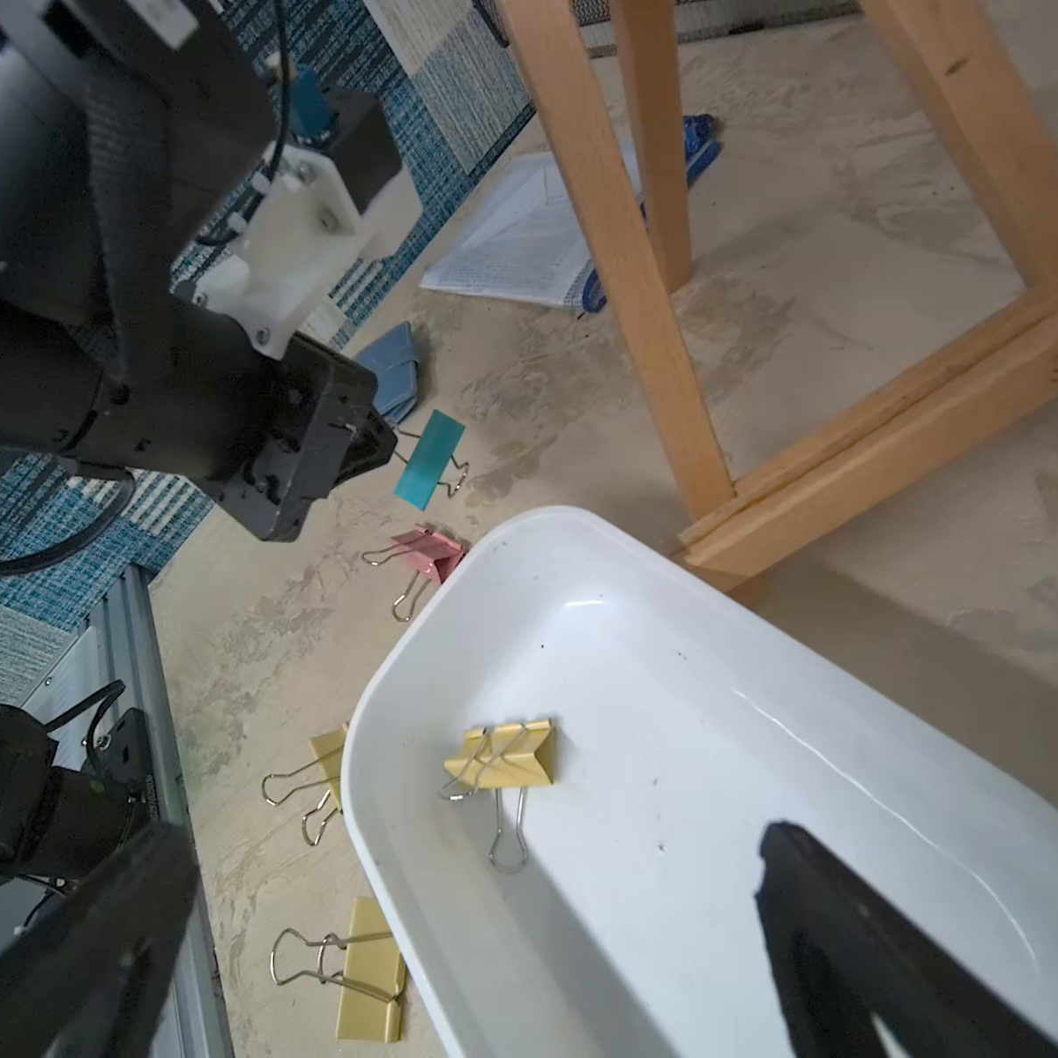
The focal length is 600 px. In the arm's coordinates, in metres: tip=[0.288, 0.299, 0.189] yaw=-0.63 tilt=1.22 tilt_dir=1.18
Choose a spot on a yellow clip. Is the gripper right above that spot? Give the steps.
Yellow clip: at (516, 762)
Spot straight below the gripper: (742, 966)
Offset right in the picture ≈ -0.077 m
Offset up in the picture ≈ 0.074 m
Picture right, in the arm's axes = (cos(yaw), sin(yaw)) = (cos(-0.63), sin(-0.63)) = (0.808, -0.589)
Picture up, in the arm's axes = (-sin(yaw), cos(yaw)) = (0.589, 0.808)
Move = offset right × picture right + offset up × picture up = -0.077 × (0.808, -0.589) + 0.074 × (0.589, 0.808) = (-0.019, 0.105) m
New position = tip + move = (0.288, 0.299) + (-0.019, 0.105) = (0.269, 0.404) m
Length of the move = √((-0.019)² + 0.105²) = 0.107 m
Lined up (within 0.02 m)? 0.107 ≥ 0.02, so no
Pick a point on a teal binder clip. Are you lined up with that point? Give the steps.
Teal binder clip: at (434, 453)
Spot straight below the gripper: (742, 966)
Offset right in the picture ≈ -0.080 m
Offset up in the picture ≈ 0.200 m
Picture right, in the arm's axes = (cos(yaw), sin(yaw)) = (cos(-0.63), sin(-0.63)) = (0.808, -0.589)
Picture up, in the arm's axes = (-sin(yaw), cos(yaw)) = (0.589, 0.808)
Move = offset right × picture right + offset up × picture up = -0.080 × (0.808, -0.589) + 0.200 × (0.589, 0.808) = (0.053, 0.209) m
New position = tip + move = (0.288, 0.299) + (0.053, 0.209) = (0.341, 0.508) m
Length of the move = √(0.053² + 0.209²) = 0.216 m
Lined up (within 0.02 m)? 0.216 ≥ 0.02, so no
